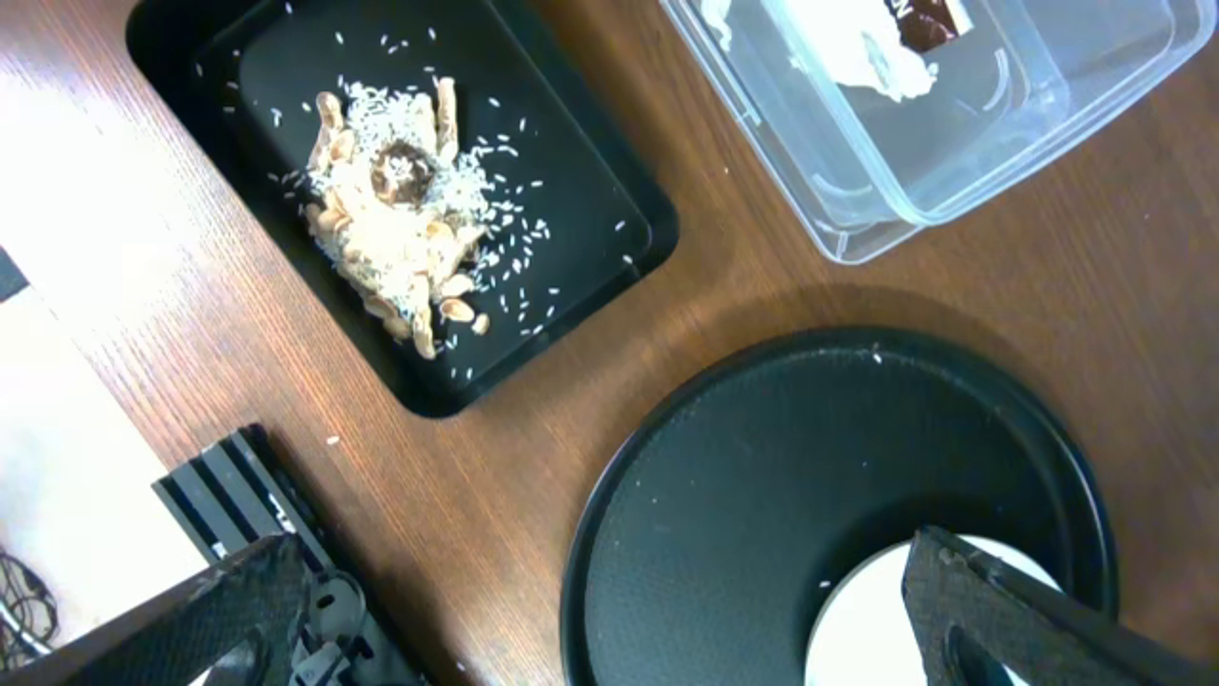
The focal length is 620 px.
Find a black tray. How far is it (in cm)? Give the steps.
Pixel: (852, 437)
Edge pixels: (569, 559), (1077, 449)
Size in the image = sqrt((1077 - 569)^2 + (559 - 449)^2) = 520 px
Real size: about 33.5 cm
Depth = focal length * real size / size in the image = 620 * 33.5 / 520 = 39.9 cm
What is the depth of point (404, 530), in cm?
38.6
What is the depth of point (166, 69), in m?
0.347
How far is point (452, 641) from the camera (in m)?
0.393
